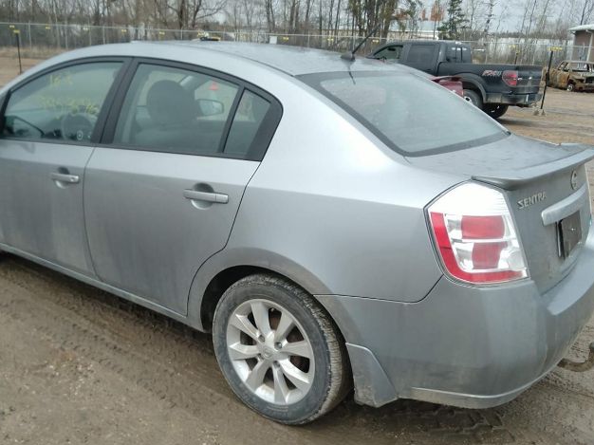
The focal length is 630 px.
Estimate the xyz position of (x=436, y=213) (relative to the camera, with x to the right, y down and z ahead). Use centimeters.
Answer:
(52, -3, 241)

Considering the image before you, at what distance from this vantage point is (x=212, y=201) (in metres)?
2.92

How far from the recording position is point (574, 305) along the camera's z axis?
2770mm

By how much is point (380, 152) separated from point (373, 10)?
4773 centimetres

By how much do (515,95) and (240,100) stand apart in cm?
1364

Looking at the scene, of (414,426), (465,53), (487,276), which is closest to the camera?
(487,276)

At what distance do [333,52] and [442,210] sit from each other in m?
1.68

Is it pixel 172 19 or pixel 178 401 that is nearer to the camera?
pixel 178 401

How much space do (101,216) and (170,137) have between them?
612 mm

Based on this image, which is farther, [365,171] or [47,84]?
[47,84]

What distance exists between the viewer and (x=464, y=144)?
309 centimetres

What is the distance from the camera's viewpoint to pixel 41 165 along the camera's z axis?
3.68m

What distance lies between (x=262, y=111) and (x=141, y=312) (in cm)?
181

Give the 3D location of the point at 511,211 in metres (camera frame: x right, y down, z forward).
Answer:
(0.82, -0.04, 2.48)

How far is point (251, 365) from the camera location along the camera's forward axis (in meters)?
3.04

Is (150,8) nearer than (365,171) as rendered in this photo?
No

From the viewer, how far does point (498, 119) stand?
56.7 feet

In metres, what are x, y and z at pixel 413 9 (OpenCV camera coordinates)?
(8.42, -15.45, 47.01)

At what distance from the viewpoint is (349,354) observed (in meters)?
2.64

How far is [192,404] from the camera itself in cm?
310

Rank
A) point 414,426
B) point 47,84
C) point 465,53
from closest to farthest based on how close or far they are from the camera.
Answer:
point 414,426 < point 47,84 < point 465,53

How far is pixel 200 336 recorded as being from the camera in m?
3.83

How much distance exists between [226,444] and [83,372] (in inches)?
38.9
